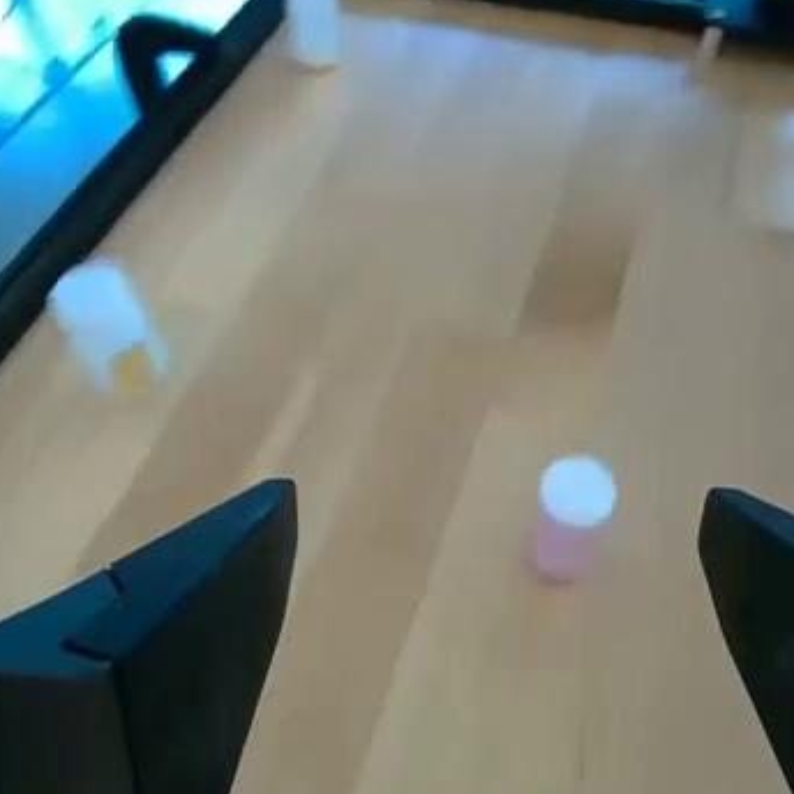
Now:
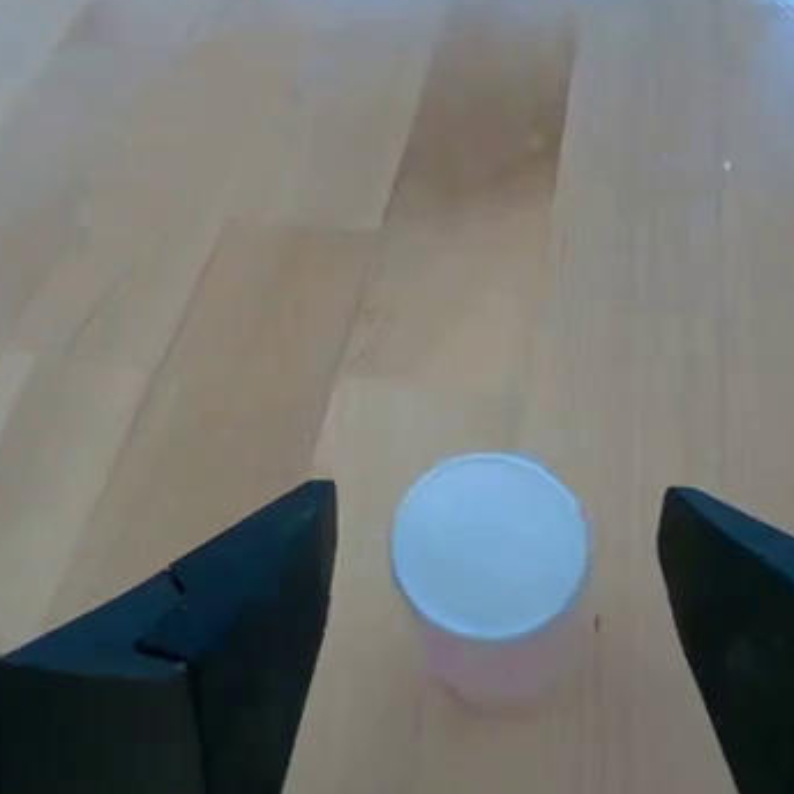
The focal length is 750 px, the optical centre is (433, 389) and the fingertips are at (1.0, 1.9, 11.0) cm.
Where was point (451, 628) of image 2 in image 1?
[563, 523]
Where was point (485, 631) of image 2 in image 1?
[577, 526]
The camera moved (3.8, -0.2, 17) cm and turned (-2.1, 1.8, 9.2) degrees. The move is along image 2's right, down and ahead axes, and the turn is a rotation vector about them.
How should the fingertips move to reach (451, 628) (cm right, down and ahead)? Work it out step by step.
Same point in image 1: (563, 523)
Lens distortion: small
Corrected for the turn = (563, 523) rotated by (2.1, -1.8, -9.2) degrees = (556, 474)
Disparity in y = 474 − 628 = -154 px
Pixels from centre = 474 − 389 = 85 px
Depth = (focal length × move down − pixels from centre × move ahead) ÷ disparity = (750 × (-0.2) − 85 × 17) ÷ (-154) = (-150 − 1445) ÷ (-154) = -1595 ÷ (-154) = 10.4 cm
Right of the camera = (x − centre x) × depth ÷ focal length = (451 − 433) × 10.4 ÷ 750 = 0.2 cm
Down from the camera = (y − centre y) × depth ÷ focal length = (628 − 389) × 10.4 ÷ 750 = 3.3 cm
Offset = (right, down, depth) − fingertips = (0.2, 3.3, 10.4) − (1.0, 1.9, 11.0) = (-0.8, 1.4, -0.6) cm
Between the fingers? maybe
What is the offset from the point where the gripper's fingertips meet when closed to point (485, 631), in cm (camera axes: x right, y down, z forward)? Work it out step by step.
Same point in image 1: (577, 526)
Lens distortion: small
Corrected for the turn = (577, 526) rotated by (2.1, -1.8, -9.2) degrees = (570, 475)
Disparity in y = 475 − 631 = -156 px
Pixels from centre = 475 − 389 = 86 px
Depth = (focal length × move down − pixels from centre × move ahead) ÷ disparity = (750 × (-0.2) − 86 × 17) ÷ (-156) = (-150 − 1462) ÷ (-156) = -1612 ÷ (-156) = 10.3 cm
Right of the camera = (x − centre x) × depth ÷ focal length = (485 − 433) × 10.3 ÷ 750 = 0.7 cm
Down from the camera = (y − centre y) × depth ÷ focal length = (631 − 389) × 10.3 ÷ 750 = 3.3 cm
Offset = (right, down, depth) − fingertips = (0.7, 3.3, 10.3) − (1.0, 1.9, 11.0) = (-0.3, 1.4, -0.7) cm
Between the fingers? maybe
